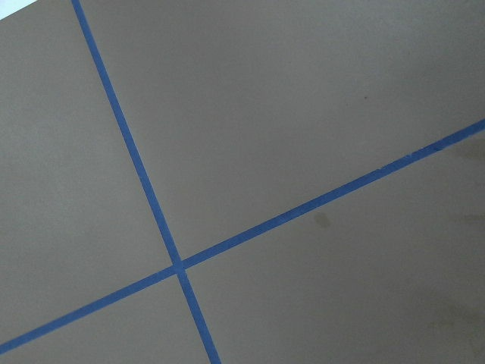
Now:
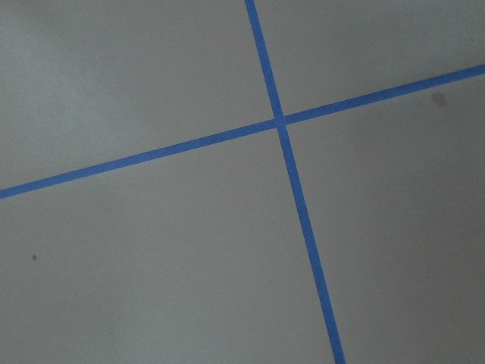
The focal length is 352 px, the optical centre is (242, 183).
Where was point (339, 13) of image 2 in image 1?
[216, 152]
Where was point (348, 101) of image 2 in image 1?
[239, 236]
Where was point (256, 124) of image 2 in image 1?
[156, 274]
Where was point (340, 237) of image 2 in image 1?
out of view
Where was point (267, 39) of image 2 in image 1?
[155, 188]
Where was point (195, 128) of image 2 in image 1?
[98, 287]
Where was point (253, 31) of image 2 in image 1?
[140, 182]
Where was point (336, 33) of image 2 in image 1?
[217, 172]
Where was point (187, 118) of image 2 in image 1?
[90, 278]
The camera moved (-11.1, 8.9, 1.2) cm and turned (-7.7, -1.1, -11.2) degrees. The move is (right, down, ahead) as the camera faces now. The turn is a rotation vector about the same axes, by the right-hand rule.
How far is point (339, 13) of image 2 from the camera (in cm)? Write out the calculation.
Same point in image 1: (216, 152)
Lens distortion: small
With the camera's turn undone = (216, 152) rotated by (7.7, 1.1, 11.2) degrees = (234, 100)
Parallax in x = 234 − 339 = -105 px
Pixels from centre = 234 − 242 = -8 px
Depth = (focal length × move right − pixels from centre × move ahead) ÷ parallax = (352 × (-11.1) − (-8) × 1.2) ÷ (-105) = (-3907.2 − (-9.6)) ÷ (-105) = -3897.6 ÷ (-105) = 37.1 cm
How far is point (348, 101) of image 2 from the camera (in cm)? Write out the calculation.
Same point in image 1: (239, 236)
Lens distortion: small
With the camera's turn undone = (239, 236) rotated by (7.7, 1.1, 11.2) degrees = (240, 188)
Parallax in x = 240 − 348 = -108 px
Pixels from centre = 240 − 242 = -2 px
Depth = (focal length × move right − pixels from centre × move ahead) ÷ parallax = (352 × (-11.1) − (-2) × 1.2) ÷ (-108) = (-3907.2 − (-2.4)) ÷ (-108) = -3904.8 ÷ (-108) = 36.2 cm
